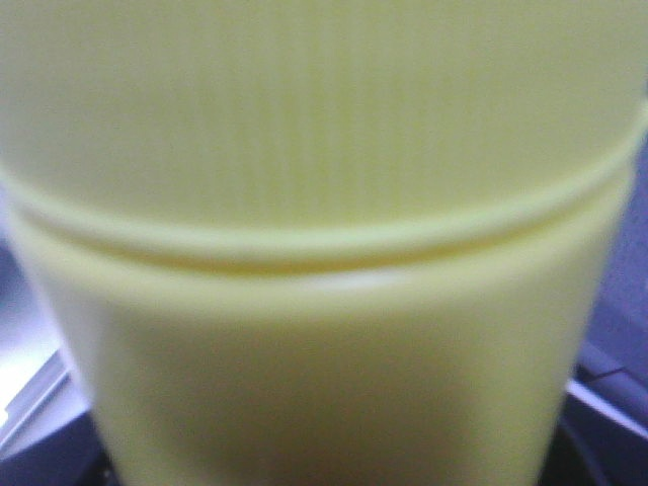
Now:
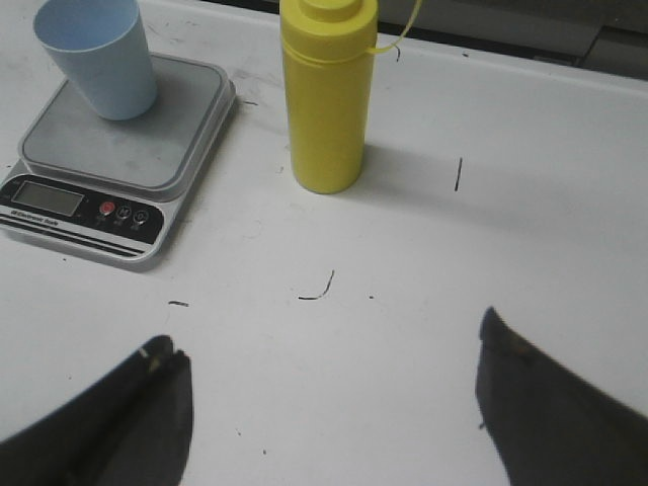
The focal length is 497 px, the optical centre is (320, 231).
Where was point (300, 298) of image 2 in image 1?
out of view
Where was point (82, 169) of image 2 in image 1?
out of view
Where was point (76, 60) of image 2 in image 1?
out of view
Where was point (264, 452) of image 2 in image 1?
out of view
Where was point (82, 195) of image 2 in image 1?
out of view
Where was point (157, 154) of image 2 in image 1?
out of view
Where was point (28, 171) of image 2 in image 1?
out of view
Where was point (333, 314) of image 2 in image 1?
out of view
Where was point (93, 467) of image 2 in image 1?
on the gripper
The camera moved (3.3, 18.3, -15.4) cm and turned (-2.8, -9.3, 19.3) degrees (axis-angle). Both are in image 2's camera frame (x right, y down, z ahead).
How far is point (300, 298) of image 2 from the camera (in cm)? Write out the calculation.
In image 1: out of view, so can't triangulate
Depth by eye ≈ 38.8 cm
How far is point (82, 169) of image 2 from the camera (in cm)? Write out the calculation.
In image 1: out of view, so can't triangulate
Depth by eye ≈ 40.2 cm
